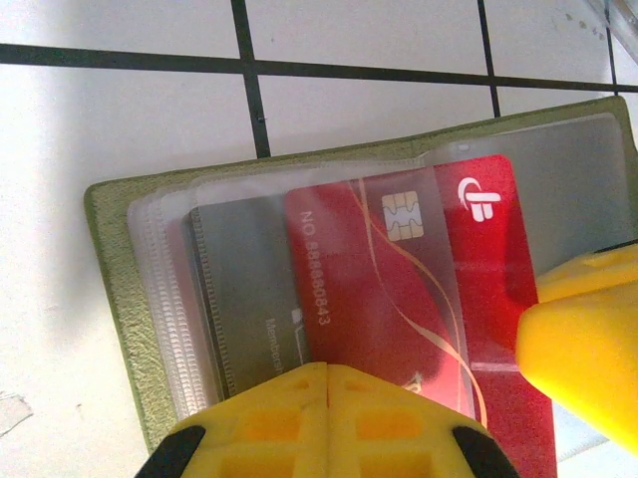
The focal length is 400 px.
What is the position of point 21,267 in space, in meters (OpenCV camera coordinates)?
(-0.058, 0.005, 0.077)

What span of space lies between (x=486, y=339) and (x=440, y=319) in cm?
1.2

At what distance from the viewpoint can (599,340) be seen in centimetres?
6.9

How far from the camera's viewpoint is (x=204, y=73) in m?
0.10

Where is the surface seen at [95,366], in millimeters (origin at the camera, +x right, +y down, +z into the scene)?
(-47, 26, 82)

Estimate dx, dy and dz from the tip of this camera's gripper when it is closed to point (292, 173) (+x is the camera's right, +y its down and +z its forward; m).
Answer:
(-0.007, -0.050, 0.001)

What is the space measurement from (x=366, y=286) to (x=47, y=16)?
0.09 metres

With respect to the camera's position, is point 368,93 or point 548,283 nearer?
point 548,283

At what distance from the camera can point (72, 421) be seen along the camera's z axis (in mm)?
80

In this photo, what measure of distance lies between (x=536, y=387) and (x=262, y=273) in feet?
0.23

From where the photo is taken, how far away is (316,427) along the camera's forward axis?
0.208ft

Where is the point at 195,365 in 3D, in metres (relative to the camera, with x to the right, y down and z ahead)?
(-0.026, 0.027, 0.085)

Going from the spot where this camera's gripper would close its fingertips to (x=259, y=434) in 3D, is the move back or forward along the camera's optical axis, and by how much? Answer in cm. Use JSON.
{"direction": "back", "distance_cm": 2.2}

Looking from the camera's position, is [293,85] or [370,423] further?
[293,85]

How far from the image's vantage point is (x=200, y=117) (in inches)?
3.75

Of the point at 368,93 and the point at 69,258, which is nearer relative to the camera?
the point at 69,258

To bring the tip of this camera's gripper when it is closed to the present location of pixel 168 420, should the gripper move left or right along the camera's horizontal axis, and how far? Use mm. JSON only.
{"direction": "left", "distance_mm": 34}

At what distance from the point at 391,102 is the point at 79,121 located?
8.7 cm

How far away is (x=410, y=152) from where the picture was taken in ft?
0.40

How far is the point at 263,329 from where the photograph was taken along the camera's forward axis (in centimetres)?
8.7

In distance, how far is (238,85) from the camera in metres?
0.10

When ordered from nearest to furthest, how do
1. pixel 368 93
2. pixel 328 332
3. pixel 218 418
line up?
pixel 218 418 < pixel 328 332 < pixel 368 93

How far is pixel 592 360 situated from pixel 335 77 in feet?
0.31

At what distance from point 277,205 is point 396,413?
4.9 cm

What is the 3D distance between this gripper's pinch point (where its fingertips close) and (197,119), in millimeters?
71

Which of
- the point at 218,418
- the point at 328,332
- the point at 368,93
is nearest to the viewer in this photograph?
the point at 218,418

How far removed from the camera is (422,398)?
0.07 m
